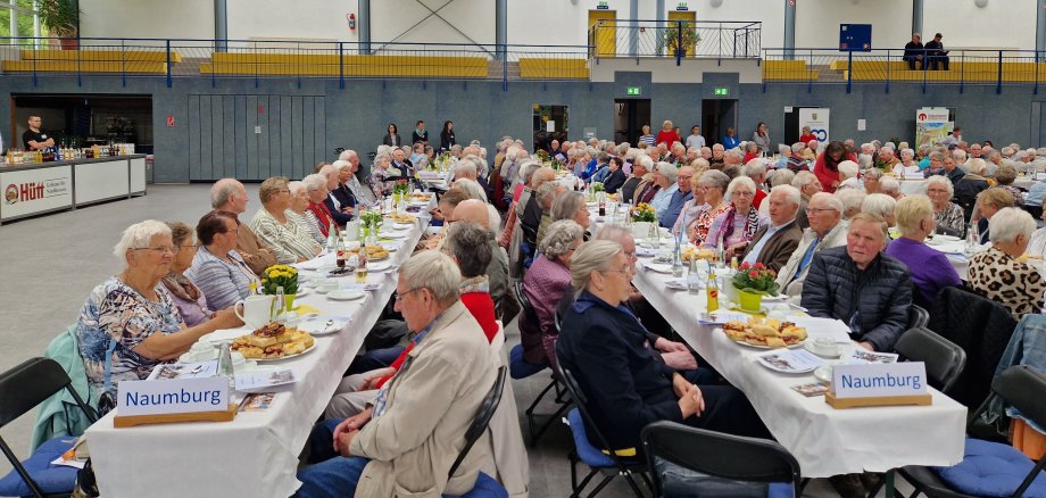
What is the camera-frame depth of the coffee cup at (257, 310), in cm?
383.2
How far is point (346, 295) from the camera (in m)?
4.715
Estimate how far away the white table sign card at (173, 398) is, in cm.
274.2
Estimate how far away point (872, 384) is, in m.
2.969
